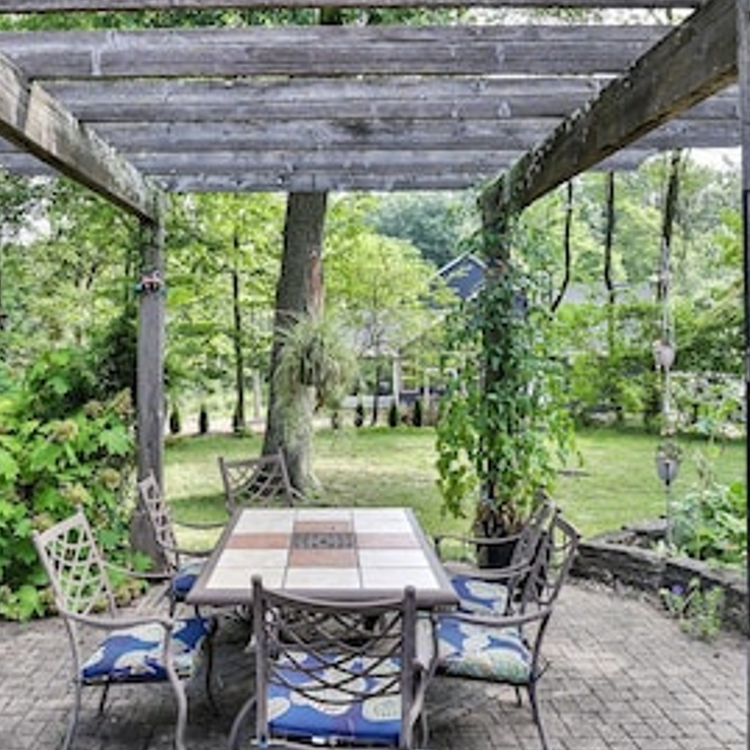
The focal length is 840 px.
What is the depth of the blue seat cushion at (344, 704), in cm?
249.2
